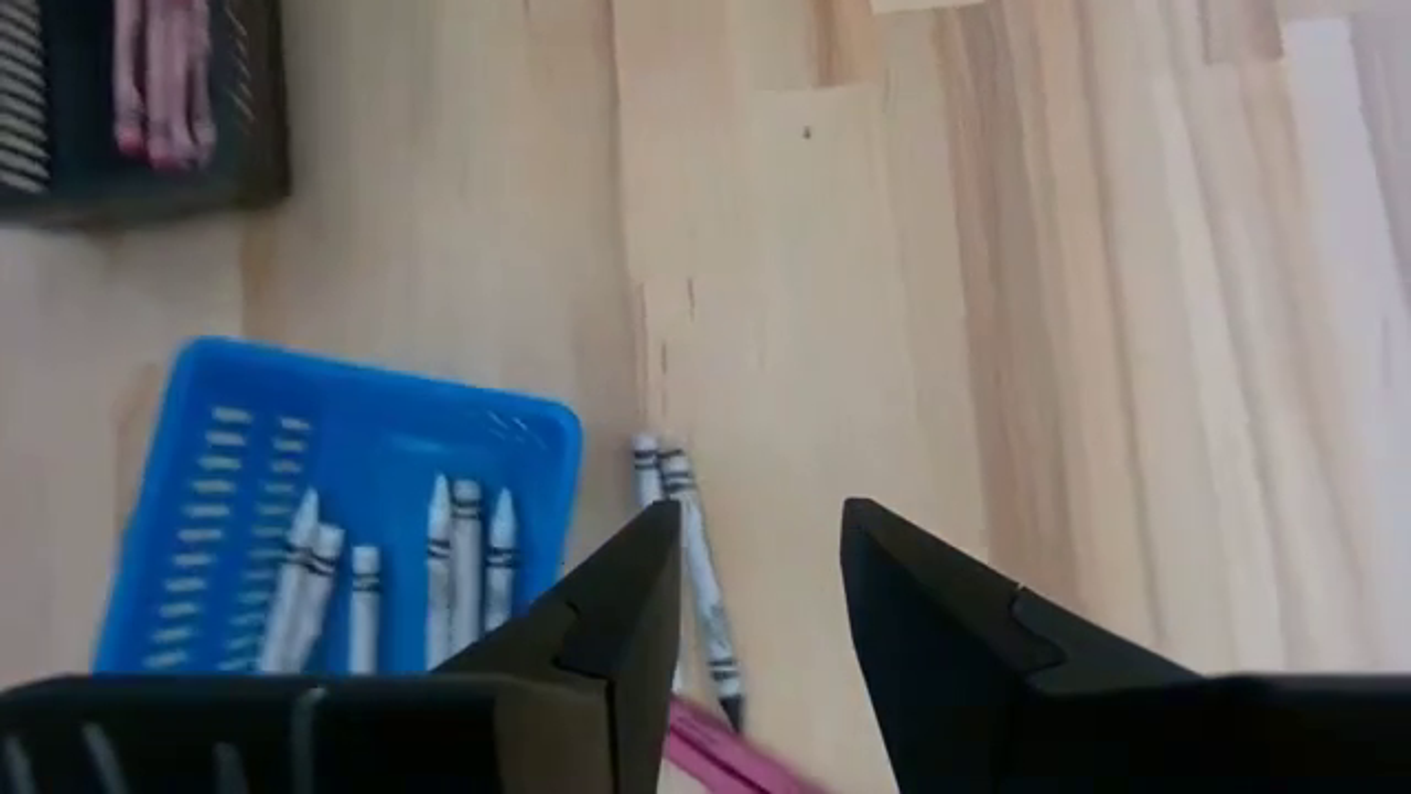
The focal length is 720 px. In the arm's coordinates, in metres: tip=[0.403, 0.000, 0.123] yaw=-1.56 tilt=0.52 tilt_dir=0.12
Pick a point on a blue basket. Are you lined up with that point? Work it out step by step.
Blue basket: pixel (281, 422)
Where the gripper would land: (756, 518)
Gap right in the image ≈ -0.146 m
Gap up in the image ≈ 0.030 m
Image right, in the arm's axes = (cos(yaw), sin(yaw)) = (cos(-1.56), sin(-1.56)) = (0.011, -1.000)
Image up, in the arm's axes = (-sin(yaw), cos(yaw)) = (1.000, 0.011)
Move = gap right × image right + gap up × image up = -0.146 × (0.011, -1.000) + 0.030 × (1.000, 0.011) = (0.028, 0.146) m
Target = tip + move = (0.403, 0.000) + (0.028, 0.146) = (0.431, 0.146) m
Distance to move = √(0.028² + 0.146²) = 0.149 m
Lined up (within 0.02 m)? 0.149 ≥ 0.02, so no
